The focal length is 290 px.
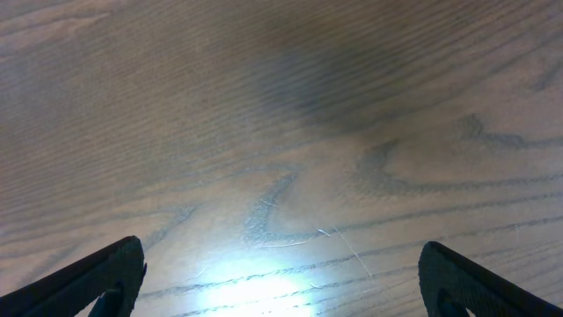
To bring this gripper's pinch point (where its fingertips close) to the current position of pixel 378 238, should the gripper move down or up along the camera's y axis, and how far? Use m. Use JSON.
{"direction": "down", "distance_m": 0.024}

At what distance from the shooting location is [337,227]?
0.212 m

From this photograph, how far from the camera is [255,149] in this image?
22.2cm

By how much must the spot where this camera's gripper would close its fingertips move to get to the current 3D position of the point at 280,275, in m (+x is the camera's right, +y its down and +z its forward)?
(0.001, 0.055, 0.122)

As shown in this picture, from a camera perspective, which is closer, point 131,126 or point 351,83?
point 351,83

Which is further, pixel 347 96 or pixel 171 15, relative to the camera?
pixel 171 15

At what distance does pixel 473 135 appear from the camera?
20.1 cm

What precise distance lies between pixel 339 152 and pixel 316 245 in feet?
0.233

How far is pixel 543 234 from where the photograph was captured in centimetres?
19.3

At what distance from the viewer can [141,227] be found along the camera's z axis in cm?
23.3

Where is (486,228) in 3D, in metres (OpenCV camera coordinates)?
(0.146, 0.050, 0.198)

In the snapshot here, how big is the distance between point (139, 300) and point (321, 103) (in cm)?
21.6

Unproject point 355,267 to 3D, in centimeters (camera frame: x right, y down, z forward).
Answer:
(5.6, 8.1, 20.9)

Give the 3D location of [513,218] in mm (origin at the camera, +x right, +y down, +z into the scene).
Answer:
(163, 43, 196)

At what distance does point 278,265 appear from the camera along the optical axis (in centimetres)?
21.7

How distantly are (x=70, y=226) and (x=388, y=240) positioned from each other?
0.260 meters

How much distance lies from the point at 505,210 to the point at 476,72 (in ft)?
0.324

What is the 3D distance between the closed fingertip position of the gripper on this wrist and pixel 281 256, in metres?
0.128

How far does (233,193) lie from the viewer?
0.223 meters

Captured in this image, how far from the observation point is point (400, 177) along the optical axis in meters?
0.207

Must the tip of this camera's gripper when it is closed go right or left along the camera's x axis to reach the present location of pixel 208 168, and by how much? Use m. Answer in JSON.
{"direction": "left", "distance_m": 0.055}

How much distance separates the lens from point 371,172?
21.0 cm

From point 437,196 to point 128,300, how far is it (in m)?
0.198

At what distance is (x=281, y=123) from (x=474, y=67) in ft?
0.473

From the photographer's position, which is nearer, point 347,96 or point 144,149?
point 347,96
